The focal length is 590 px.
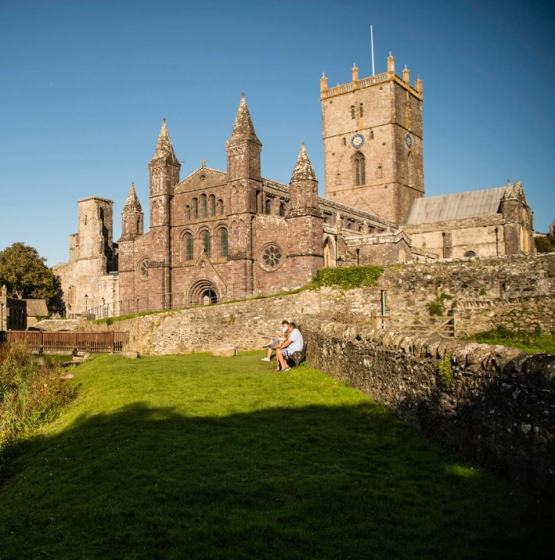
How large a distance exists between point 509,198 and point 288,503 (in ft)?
168

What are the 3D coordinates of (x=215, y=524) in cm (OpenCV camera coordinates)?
(-69, 274, 665)

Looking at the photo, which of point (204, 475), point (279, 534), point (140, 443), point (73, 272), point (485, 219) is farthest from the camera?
point (73, 272)

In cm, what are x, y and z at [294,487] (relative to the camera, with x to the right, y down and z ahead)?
(22, 264, 754)

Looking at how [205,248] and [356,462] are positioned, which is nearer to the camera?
[356,462]

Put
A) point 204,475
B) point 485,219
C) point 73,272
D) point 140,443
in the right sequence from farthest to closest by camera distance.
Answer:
1. point 73,272
2. point 485,219
3. point 140,443
4. point 204,475

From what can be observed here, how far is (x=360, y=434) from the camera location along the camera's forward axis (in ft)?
32.4

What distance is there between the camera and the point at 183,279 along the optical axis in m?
41.5

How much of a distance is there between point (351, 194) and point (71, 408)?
2076 inches

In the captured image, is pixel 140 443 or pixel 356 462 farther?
pixel 140 443

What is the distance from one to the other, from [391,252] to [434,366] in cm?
3109

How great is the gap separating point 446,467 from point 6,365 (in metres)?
19.6

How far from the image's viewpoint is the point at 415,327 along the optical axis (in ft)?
80.3

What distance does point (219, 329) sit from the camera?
28922mm

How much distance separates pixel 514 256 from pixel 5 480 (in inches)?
780

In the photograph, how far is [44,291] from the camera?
65750mm

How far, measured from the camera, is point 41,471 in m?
10.3

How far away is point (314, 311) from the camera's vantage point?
2889 centimetres

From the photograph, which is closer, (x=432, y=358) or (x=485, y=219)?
(x=432, y=358)

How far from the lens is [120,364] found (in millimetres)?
21141

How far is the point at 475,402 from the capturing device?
798 cm

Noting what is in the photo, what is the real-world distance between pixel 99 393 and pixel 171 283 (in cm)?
2639

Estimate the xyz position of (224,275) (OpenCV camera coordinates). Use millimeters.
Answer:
(-3500, -316, 39250)
